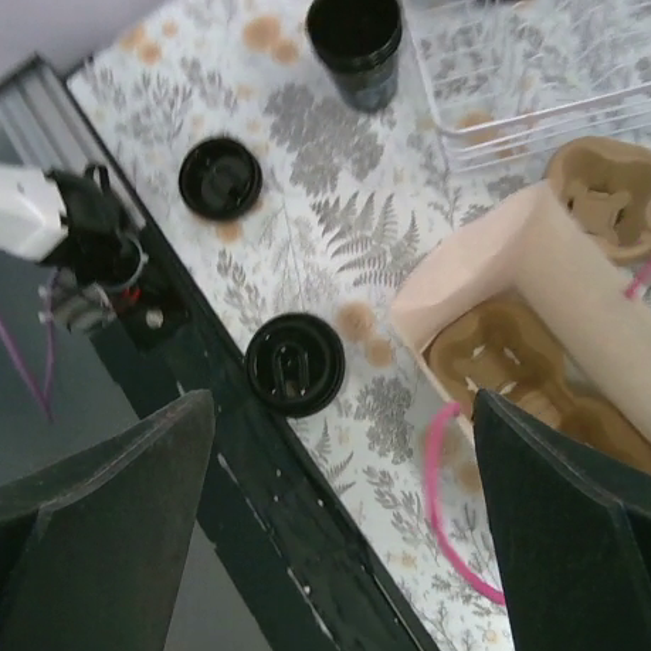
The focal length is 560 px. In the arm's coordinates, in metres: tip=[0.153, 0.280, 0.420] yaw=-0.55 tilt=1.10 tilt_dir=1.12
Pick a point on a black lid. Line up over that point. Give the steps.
Black lid: pixel (294, 355)
Going straight down, the gripper lands at: (425, 441)
Error right in the picture: about -0.100 m
Error up in the picture: about 0.068 m
Picture right, in the arm's axes = (cos(yaw), sin(yaw)) = (cos(-0.55), sin(-0.55)) = (0.853, -0.523)
Picture up, in the arm's axes = (-sin(yaw), cos(yaw)) = (0.523, 0.853)
Move = error right * picture right + error up * picture up = -0.100 * (0.853, -0.523) + 0.068 * (0.523, 0.853) = (-0.050, 0.110) m
Target = tip + move = (0.153, 0.280) + (-0.050, 0.110) = (0.103, 0.390) m
Length of the move = sqrt((-0.050)^2 + 0.110^2) = 0.121 m
Lined up before the move (within 0.02 m)? 0.121 >= 0.02, so no
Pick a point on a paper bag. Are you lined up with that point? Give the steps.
Paper bag: pixel (526, 248)
Going straight down, the gripper lands at: (425, 441)
Error right in the picture: about 0.078 m
Error up in the picture: about 0.114 m
Picture right, in the arm's axes = (cos(yaw), sin(yaw)) = (cos(-0.55), sin(-0.55)) = (0.853, -0.523)
Picture up, in the arm's axes = (-sin(yaw), cos(yaw)) = (0.523, 0.853)
Move = error right * picture right + error up * picture up = 0.078 * (0.853, -0.523) + 0.114 * (0.523, 0.853) = (0.126, 0.056) m
Target = tip + move = (0.153, 0.280) + (0.126, 0.056) = (0.279, 0.336) m
Length of the move = sqrt(0.126^2 + 0.056^2) = 0.138 m
Lined up (within 0.02 m)? 0.138 >= 0.02, so no
